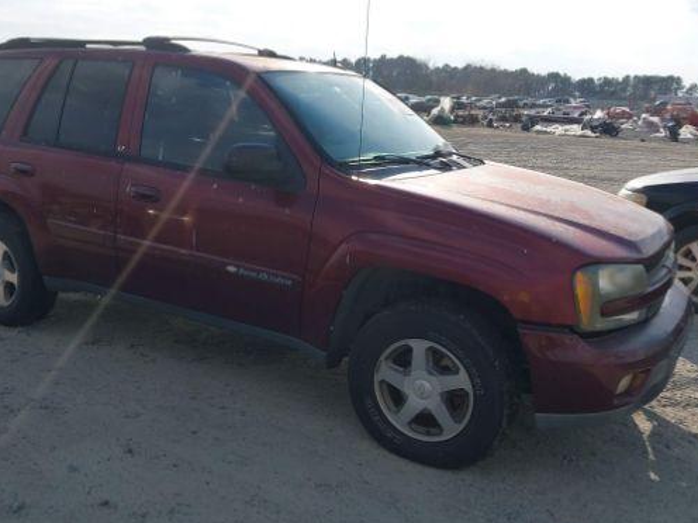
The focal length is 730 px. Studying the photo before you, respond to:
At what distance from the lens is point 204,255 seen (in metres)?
3.87

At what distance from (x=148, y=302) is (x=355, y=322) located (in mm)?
1348

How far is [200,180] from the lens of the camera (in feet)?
12.6

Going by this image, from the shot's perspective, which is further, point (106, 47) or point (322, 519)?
point (106, 47)

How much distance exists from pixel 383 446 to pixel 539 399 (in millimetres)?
777

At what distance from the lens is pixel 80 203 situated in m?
4.26

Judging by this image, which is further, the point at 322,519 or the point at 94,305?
the point at 94,305

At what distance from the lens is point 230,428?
365cm

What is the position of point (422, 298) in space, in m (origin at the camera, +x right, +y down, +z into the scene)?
(0.34, 0.17, 3.38)

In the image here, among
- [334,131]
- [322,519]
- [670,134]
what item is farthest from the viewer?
[670,134]

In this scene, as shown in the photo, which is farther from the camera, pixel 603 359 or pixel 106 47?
pixel 106 47

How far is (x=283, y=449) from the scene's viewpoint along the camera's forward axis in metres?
3.48

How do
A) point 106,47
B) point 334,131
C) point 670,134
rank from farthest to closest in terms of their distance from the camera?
point 670,134
point 106,47
point 334,131

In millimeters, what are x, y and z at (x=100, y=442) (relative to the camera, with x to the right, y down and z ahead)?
(-1181, 860, 3429)

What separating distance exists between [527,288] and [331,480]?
119 cm

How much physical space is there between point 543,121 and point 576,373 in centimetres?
4347

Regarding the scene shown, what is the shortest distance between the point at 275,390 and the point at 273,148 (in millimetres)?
1410

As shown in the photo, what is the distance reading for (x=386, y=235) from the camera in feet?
10.9

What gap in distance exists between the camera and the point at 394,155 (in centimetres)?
402

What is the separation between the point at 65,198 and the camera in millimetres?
4326

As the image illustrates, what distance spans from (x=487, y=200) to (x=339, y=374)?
5.13ft

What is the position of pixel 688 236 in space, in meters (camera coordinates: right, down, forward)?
(2.65, -0.19, 5.88)

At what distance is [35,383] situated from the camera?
13.2 feet
